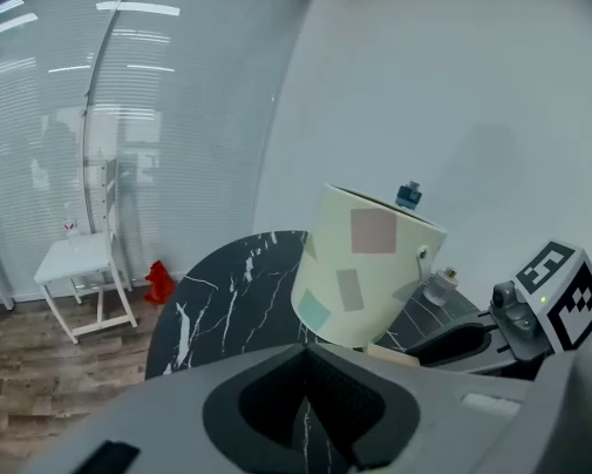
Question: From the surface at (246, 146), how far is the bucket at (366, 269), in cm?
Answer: About 122.1 centimeters

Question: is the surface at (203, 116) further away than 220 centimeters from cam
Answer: No

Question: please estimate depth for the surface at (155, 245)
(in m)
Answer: About 1.048 meters

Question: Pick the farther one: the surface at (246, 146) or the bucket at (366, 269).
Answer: The surface at (246, 146)

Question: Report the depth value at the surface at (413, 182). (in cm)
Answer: About 45.7 centimeters

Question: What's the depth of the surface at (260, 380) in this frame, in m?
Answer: About 0.058 meters

